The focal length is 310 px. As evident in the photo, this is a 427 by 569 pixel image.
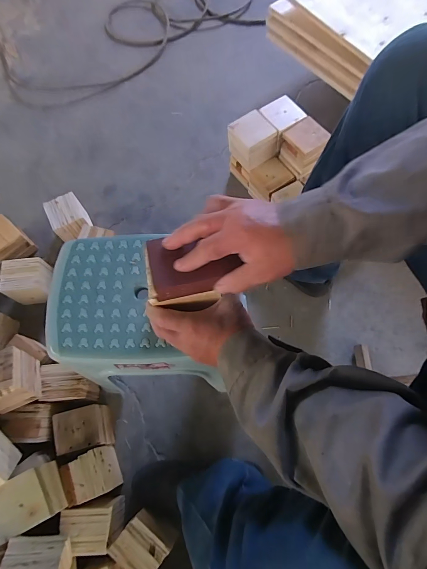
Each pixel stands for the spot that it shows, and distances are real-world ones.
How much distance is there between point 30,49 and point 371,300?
4.778 feet

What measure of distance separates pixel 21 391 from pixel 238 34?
4.444 ft

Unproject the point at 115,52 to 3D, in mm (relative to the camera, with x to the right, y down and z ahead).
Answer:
(-339, -805, 1244)

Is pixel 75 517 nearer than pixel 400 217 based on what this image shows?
No

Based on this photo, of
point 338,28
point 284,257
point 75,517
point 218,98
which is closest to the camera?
point 284,257

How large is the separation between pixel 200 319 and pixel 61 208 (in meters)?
0.628

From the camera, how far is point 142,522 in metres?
0.551

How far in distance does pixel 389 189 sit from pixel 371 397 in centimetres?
19.5

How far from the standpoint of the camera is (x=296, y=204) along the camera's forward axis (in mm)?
326

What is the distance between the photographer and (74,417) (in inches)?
25.51

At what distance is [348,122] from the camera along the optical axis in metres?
0.477

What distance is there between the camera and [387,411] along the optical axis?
23.1cm

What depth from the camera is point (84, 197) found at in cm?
96.5

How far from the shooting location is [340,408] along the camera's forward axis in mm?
255

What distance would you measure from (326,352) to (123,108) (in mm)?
995

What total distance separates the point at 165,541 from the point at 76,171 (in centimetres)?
100.7

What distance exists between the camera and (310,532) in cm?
22.1

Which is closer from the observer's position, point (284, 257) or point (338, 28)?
point (284, 257)

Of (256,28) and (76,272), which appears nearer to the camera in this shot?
(76,272)

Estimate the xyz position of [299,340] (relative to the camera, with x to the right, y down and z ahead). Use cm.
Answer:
(21.5, 14.6, 74.1)

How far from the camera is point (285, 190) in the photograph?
0.847 m

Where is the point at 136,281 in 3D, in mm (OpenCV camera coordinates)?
(-123, 1, 516)

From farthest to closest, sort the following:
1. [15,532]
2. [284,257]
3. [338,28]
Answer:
1. [338,28]
2. [15,532]
3. [284,257]
